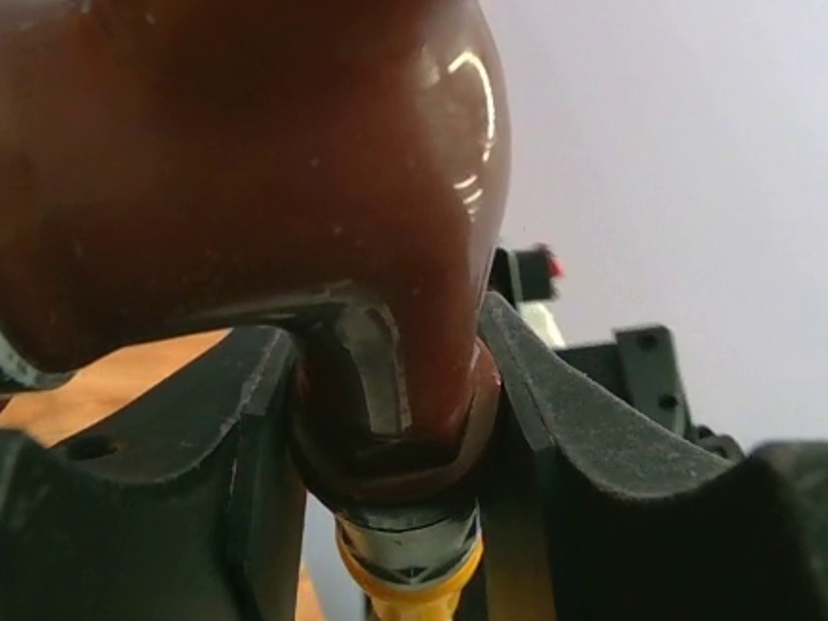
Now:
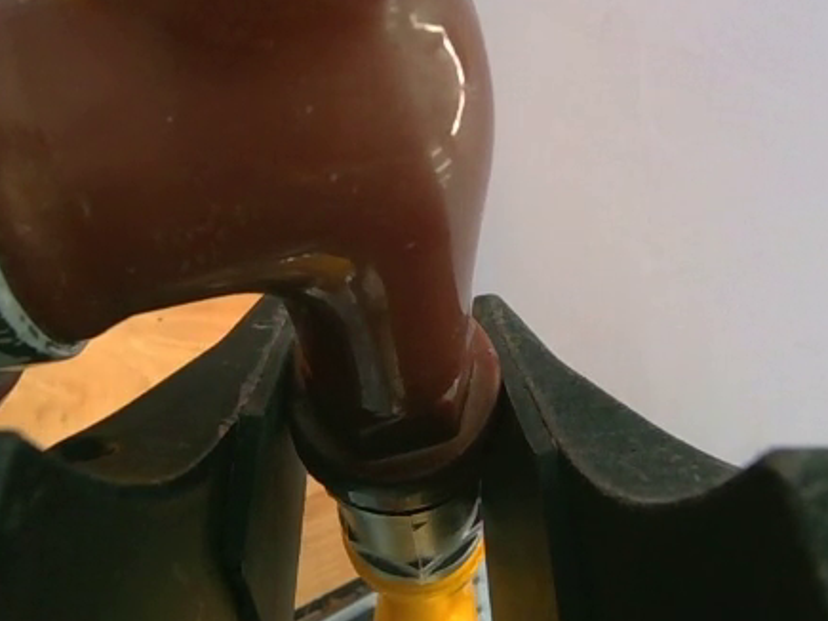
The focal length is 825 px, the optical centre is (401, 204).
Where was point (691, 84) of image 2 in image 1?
hidden
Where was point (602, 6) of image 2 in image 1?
hidden
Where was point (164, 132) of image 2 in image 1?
moved
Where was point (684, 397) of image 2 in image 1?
hidden
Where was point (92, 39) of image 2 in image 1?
moved
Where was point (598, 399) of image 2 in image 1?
on the gripper
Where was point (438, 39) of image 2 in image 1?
moved
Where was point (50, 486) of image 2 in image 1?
on the gripper
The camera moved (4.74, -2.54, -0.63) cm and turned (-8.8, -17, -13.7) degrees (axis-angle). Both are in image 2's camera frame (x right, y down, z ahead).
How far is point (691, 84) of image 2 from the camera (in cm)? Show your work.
In image 1: hidden, so can't triangulate
Estimated depth ~ 83.5 cm
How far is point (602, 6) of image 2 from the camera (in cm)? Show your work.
In image 1: hidden, so can't triangulate
Estimated depth ~ 89.3 cm
